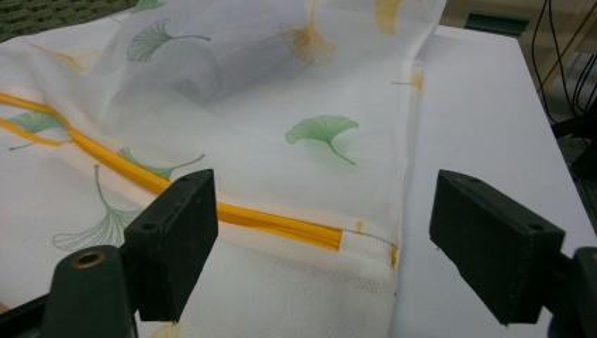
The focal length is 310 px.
The direct distance between the bare white desk @ x=486, y=106 and point x=341, y=147 works out to 151 mm.
In the real scene, point x=410, y=37 and point x=247, y=178 are separated by 276 mm, point to point.
Seen from the camera, the bare white desk @ x=486, y=106 lies at a depth of 269 mm.
